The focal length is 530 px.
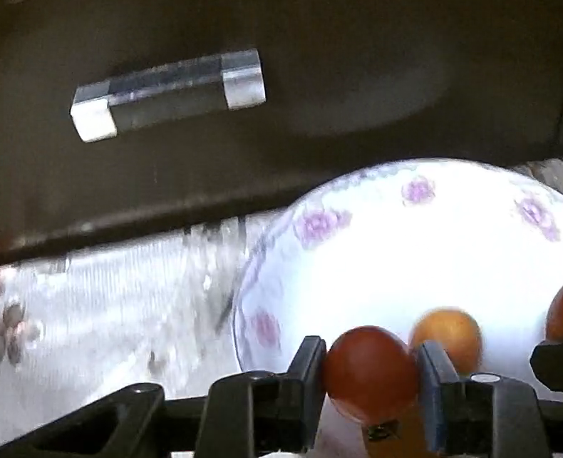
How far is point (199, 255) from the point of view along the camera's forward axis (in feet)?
0.933

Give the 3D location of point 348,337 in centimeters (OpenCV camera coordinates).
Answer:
(1.8, 2.9, 14.1)

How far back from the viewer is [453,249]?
259 mm

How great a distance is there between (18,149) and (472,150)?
0.835ft

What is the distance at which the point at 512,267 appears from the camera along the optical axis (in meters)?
0.244

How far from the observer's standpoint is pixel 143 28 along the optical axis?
0.722 ft

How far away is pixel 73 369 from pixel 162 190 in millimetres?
105

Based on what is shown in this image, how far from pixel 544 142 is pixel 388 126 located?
108mm

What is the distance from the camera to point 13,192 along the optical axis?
0.266 metres

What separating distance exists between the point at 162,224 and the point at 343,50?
0.454ft

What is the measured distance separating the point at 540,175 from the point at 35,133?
0.284 metres

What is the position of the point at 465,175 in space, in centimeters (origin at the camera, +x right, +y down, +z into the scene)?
(9.5, -2.8, 26.4)

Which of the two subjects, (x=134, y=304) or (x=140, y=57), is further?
(x=134, y=304)

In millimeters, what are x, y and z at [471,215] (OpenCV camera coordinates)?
(98, -7, 262)

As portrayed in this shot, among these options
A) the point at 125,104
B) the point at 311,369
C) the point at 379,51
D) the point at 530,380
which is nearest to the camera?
the point at 311,369

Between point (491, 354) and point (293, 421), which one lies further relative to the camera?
point (491, 354)

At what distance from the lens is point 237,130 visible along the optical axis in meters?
0.266

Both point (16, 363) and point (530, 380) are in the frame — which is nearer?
point (530, 380)

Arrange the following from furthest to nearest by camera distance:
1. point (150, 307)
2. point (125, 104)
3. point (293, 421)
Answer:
point (150, 307), point (125, 104), point (293, 421)

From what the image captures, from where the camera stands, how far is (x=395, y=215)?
0.270 meters

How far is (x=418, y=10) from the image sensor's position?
23.3cm

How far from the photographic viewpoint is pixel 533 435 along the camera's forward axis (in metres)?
0.073

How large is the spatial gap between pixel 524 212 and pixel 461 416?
181mm
